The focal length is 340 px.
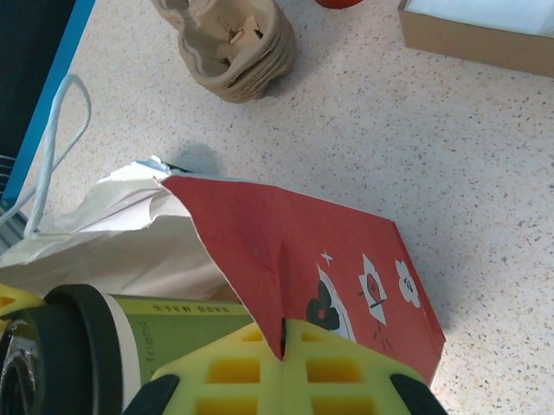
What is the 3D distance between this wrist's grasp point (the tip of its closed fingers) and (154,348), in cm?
6.2

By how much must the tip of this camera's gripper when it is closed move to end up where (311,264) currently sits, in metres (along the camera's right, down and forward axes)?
(0.010, -0.017, 0.020)

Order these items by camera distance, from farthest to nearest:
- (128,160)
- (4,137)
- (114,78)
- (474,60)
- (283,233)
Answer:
(4,137) → (114,78) → (128,160) → (474,60) → (283,233)

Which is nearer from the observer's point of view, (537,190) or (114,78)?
(537,190)

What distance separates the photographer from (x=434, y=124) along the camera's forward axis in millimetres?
311

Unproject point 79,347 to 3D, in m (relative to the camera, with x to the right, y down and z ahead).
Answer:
(-0.070, 0.048, 0.118)

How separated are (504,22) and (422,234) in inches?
6.94

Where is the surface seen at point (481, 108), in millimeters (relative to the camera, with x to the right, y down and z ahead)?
(179, -90, 295)

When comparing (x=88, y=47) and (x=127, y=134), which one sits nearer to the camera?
(x=127, y=134)

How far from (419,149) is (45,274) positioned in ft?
0.993

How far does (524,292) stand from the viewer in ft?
0.875

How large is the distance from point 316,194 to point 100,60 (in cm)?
45.7

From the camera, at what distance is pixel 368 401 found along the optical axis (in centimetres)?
5.7

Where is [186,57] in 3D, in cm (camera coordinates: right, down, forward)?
(-9.4, -15.8, 34.6)

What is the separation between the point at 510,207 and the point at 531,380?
13.6 cm

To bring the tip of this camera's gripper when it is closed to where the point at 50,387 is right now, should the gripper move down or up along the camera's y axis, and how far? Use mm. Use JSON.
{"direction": "down", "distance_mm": 22}

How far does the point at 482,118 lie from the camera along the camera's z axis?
0.964 ft

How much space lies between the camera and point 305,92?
376 millimetres

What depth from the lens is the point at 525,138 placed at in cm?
27.8

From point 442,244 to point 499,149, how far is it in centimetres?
9.4

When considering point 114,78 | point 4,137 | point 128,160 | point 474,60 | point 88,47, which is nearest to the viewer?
point 474,60

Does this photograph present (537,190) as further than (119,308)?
Yes

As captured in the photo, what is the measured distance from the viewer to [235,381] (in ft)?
0.234

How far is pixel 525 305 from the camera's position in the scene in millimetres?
265

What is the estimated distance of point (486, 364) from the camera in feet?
0.894

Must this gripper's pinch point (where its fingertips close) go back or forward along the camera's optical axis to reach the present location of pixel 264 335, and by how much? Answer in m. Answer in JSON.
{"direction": "back", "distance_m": 0.018}

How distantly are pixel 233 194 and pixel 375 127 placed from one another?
0.917ft
